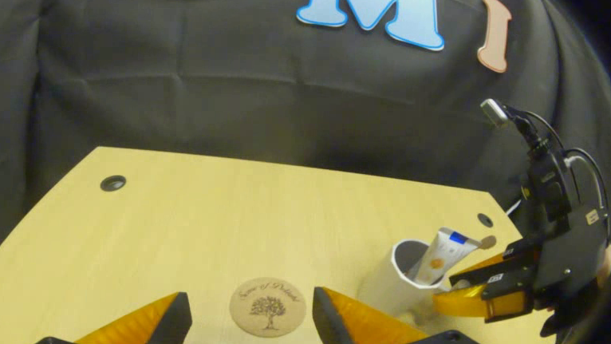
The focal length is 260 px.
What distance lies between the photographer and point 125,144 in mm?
667

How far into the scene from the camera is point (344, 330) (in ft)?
0.310

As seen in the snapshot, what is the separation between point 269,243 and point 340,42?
61.4 cm

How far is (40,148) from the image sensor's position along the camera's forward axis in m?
0.577

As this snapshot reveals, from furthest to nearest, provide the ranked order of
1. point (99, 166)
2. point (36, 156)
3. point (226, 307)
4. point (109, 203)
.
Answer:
point (36, 156) → point (99, 166) → point (109, 203) → point (226, 307)

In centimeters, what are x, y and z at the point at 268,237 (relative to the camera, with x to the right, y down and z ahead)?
(-5.9, 12.4, 40.5)

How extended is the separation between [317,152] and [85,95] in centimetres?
79.9

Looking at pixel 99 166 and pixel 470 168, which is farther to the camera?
pixel 470 168

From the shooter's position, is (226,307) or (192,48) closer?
(226,307)

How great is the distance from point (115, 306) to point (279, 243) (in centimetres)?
27.8

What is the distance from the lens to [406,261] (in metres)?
0.328

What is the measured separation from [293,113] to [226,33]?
1.089ft

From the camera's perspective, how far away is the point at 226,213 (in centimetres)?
43.4

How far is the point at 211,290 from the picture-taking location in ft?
0.935

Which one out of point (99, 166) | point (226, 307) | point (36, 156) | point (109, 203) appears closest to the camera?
point (226, 307)

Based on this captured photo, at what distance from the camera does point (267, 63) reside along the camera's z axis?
25.35 inches

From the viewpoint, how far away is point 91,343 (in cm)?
5.2

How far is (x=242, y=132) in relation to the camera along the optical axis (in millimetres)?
739

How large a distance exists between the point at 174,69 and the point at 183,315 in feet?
2.344

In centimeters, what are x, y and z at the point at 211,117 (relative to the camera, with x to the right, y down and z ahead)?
(-27.1, -18.6, 69.6)

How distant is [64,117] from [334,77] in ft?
3.009

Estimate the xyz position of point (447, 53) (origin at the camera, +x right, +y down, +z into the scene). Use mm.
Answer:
(467, -416, 619)

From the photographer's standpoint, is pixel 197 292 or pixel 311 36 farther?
pixel 311 36
